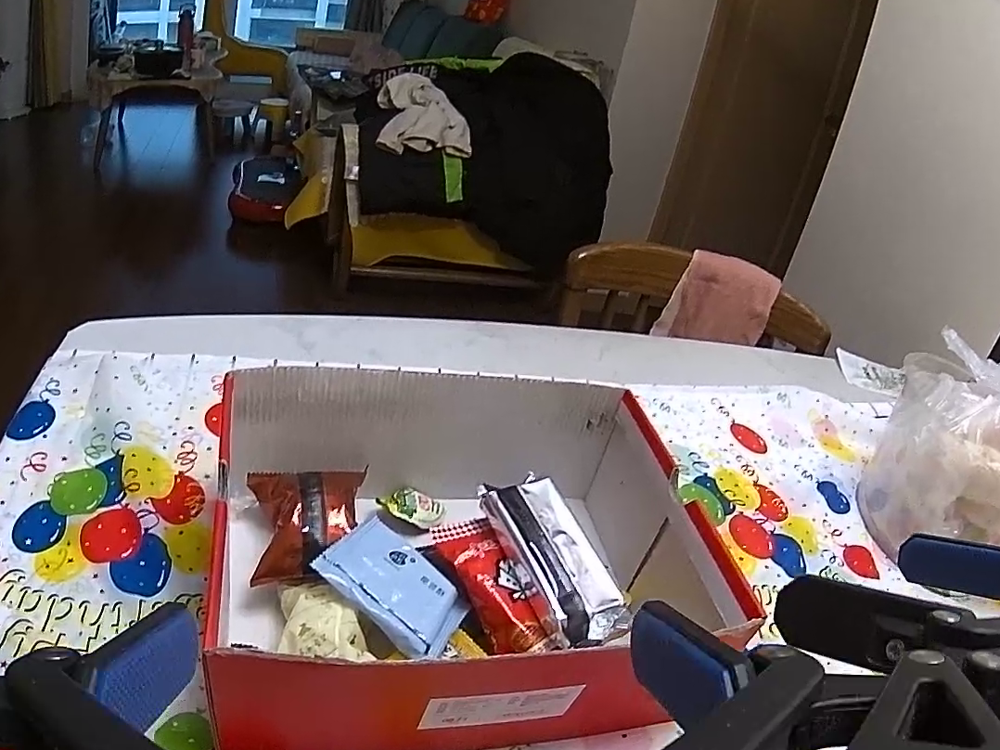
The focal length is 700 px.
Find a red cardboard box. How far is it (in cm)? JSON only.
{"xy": [441, 433], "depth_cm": 48.0}
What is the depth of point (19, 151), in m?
3.122
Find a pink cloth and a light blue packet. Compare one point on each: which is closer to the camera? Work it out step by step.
Pink cloth: at (724, 295), depth ≈ 97.1 cm
Light blue packet: at (374, 568), depth ≈ 38.8 cm
Compare the depths: 38.8 < 97.1
Answer: light blue packet
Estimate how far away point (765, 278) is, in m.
0.949
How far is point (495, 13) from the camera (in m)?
2.758
